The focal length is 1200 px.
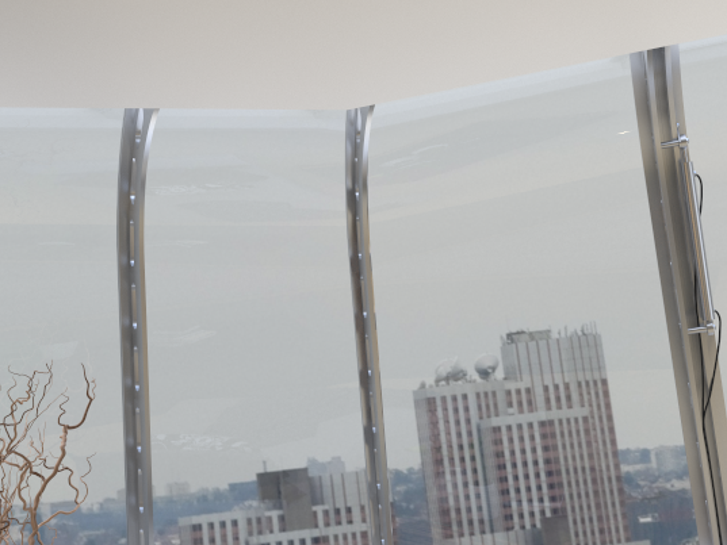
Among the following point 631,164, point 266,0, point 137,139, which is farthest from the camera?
point 631,164

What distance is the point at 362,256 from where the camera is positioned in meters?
5.99

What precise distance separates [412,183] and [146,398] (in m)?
1.69

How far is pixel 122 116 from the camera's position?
5463mm

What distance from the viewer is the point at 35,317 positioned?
5.64 metres

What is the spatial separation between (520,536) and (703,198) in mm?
1936

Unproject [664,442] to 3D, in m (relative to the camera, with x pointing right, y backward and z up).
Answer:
(1.50, -5.97, -0.85)

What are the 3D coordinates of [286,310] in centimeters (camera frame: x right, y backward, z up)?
(-39, -606, -19)

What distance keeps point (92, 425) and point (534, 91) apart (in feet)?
8.65

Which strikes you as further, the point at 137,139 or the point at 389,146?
the point at 389,146

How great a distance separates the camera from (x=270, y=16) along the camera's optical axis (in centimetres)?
408

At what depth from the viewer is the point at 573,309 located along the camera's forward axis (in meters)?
6.00

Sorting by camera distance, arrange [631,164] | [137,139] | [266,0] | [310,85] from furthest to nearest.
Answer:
[631,164]
[137,139]
[310,85]
[266,0]

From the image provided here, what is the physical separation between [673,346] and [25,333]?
3.12 m

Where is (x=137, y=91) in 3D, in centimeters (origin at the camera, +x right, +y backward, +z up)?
(-85, -456, 68)

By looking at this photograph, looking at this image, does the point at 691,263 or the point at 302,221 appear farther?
the point at 302,221

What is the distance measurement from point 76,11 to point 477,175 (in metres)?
2.59

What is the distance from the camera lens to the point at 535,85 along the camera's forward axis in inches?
224

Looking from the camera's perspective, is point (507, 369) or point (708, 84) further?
point (507, 369)

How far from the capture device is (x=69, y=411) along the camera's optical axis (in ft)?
18.7

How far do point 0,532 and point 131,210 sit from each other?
5.61 feet

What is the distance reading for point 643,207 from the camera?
19.3ft

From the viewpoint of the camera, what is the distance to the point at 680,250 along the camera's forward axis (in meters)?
5.84
